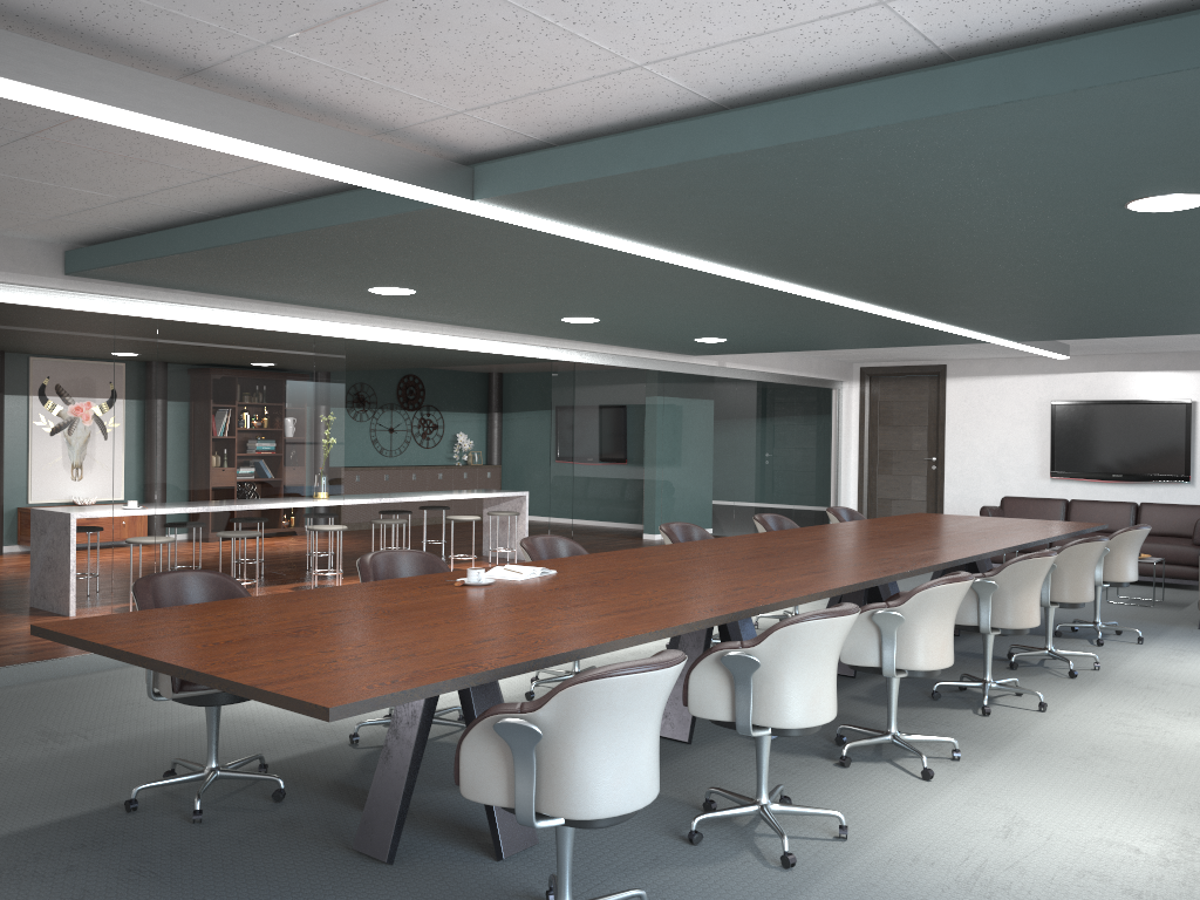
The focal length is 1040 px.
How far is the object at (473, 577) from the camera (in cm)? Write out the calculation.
Endpoints: (456, 580), (494, 581)
True size: about 14.4 cm
Apparent size = sqrt((494 - 456)^2 + (581 - 580)^2) = 38 px
Distance = focal length * true size / apparent size = 1040 * 14.4 / 38 = 394.1 cm
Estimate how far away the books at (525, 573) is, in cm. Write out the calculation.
Endpoints: (486, 571), (555, 574)
True size: about 27.8 cm
Apparent size = sqrt((555 - 486)^2 + (574 - 571)^2) = 69 px
Distance = focal length * true size / apparent size = 1040 * 27.8 / 69 = 419.0 cm
